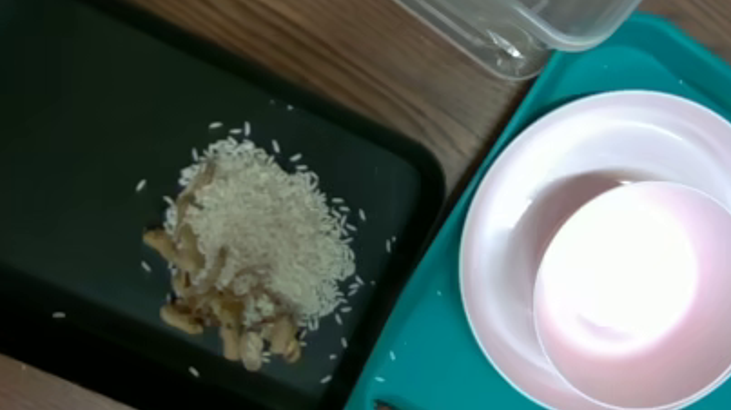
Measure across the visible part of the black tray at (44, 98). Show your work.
Physical size ≈ 18.9 cm
Opposite edges: (47, 370), (196, 39)
Size in pixels = √((196 − 47)² + (370 − 39)²) = 363 px
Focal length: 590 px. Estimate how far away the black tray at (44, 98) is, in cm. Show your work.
Depth = focal length × physical size ÷ size in pixels = 590 × 18.9 ÷ 363 = 30.7 cm
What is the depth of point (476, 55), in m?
0.323
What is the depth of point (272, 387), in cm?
34.7
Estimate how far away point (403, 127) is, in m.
0.331
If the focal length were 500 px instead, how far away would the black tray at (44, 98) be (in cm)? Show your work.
Depth = focal length × physical size ÷ size in pixels = 500 × 18.9 ÷ 363 = 26.0 cm
